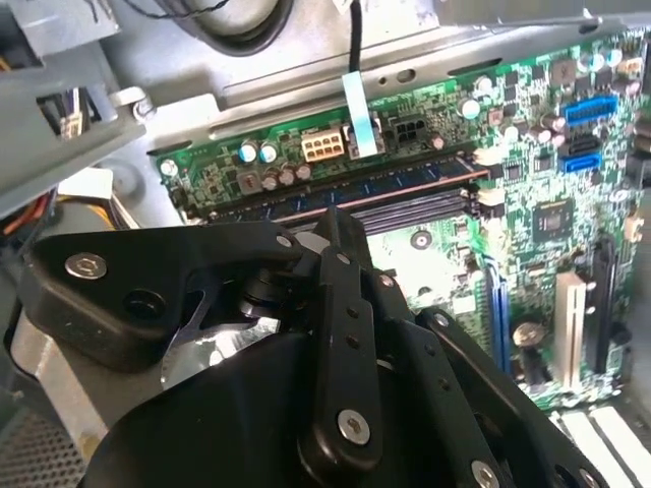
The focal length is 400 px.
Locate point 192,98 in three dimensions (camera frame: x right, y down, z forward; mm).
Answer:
(-64, -70, 193)

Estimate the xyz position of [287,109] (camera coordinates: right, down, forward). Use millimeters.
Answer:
(-19, -67, 200)

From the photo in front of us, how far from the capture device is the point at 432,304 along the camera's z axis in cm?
24.5

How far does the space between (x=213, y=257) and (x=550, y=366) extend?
0.855 feet

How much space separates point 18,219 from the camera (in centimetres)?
17.1

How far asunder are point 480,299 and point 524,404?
0.515ft

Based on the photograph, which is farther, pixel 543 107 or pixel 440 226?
pixel 440 226

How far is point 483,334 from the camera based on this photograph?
0.844 feet

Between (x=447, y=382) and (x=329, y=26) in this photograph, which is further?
(x=329, y=26)

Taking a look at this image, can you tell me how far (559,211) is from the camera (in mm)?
217

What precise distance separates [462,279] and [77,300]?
211 mm

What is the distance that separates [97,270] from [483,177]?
0.550 feet

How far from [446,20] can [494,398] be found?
156 mm

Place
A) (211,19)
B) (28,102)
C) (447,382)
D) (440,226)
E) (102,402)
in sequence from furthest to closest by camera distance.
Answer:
(440,226) > (211,19) > (28,102) > (447,382) > (102,402)

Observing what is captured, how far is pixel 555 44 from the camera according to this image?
0.19 metres

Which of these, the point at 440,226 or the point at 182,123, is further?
the point at 440,226

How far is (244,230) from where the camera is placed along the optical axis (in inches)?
4.27

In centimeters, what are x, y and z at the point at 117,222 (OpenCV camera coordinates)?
(-11.2, -1.2, 21.6)

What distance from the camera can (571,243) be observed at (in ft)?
0.74

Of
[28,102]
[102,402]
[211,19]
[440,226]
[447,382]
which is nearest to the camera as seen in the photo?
[102,402]

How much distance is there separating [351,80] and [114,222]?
0.14 m

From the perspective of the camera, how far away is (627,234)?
0.726 feet

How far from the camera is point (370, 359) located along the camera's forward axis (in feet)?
0.26
